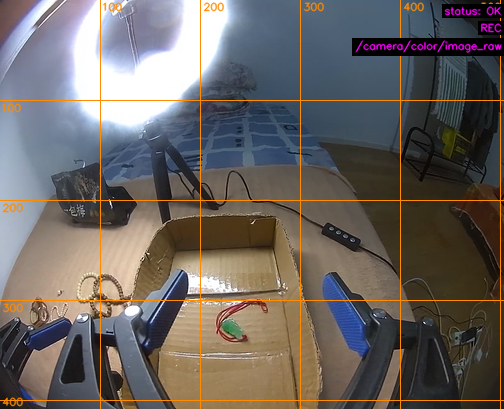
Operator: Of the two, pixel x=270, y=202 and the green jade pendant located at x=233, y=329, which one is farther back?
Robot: pixel x=270, y=202
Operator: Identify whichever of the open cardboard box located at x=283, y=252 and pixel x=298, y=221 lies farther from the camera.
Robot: pixel x=298, y=221
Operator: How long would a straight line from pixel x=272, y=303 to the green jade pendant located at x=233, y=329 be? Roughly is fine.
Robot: 59 millimeters
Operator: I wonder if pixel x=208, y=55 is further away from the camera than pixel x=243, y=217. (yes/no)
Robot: no
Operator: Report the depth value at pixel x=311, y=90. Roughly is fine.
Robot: 1235 millimeters
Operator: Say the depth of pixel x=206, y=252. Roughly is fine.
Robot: 286 millimeters
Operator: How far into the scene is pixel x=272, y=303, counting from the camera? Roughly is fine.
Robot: 226 millimeters
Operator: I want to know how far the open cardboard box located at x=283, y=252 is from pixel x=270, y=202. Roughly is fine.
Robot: 164 millimeters
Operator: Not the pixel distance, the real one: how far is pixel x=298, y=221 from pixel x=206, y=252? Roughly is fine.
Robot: 167 millimeters
